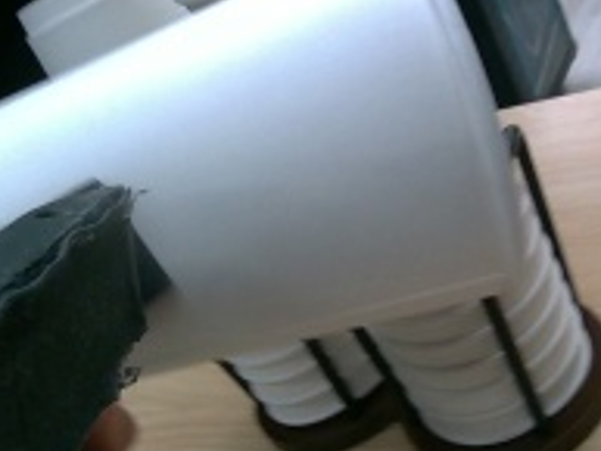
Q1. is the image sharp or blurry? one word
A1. Blurry

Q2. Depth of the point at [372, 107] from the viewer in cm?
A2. 11.9 centimetres.

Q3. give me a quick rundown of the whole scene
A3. A large smooth white object fills most of the view, with a frayed dark green piece of fabric-like material in front of it at the left. Behind and below it, white ribbed or stacked items sit in dark-framed holders on a light wood surface. There's a dark grey-green object at the top right and a pale item at the top left.

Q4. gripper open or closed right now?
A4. Can't tell, jaws not clearly visible

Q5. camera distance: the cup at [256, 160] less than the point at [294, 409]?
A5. Yes.

